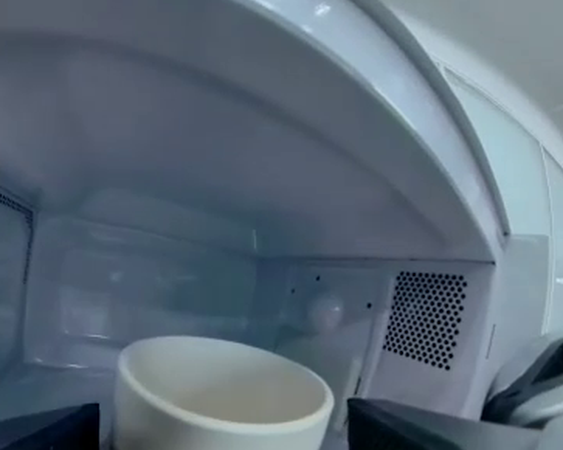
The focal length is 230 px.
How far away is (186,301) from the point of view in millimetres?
269

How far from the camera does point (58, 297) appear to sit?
18.5 centimetres

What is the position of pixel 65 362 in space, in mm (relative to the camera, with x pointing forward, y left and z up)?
(168, 251, -149)

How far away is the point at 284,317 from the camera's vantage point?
24.4cm

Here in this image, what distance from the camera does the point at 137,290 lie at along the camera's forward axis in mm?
240

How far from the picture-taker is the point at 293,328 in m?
0.23

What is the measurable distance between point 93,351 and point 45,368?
0.06m

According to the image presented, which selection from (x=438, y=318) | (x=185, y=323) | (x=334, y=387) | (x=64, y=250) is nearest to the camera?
(x=438, y=318)

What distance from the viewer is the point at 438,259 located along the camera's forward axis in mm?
145

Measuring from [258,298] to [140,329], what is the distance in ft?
0.53

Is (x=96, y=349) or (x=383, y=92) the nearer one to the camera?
(x=383, y=92)

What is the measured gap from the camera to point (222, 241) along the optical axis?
0.878ft

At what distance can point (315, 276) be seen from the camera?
228mm

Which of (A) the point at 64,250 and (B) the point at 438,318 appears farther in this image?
(A) the point at 64,250

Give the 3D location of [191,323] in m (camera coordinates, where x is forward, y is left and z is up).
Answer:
(0.268, 0.115, -0.126)

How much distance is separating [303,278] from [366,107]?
20.7cm

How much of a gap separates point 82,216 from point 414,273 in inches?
12.22

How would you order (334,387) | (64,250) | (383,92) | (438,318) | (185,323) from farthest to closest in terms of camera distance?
(185,323), (64,250), (334,387), (438,318), (383,92)

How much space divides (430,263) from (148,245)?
0.28 metres

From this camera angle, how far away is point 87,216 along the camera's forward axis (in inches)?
7.96

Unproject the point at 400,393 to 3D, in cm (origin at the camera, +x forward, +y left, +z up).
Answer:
(12.7, -8.7, -10.5)

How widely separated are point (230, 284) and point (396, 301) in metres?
0.21

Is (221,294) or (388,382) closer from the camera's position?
(388,382)
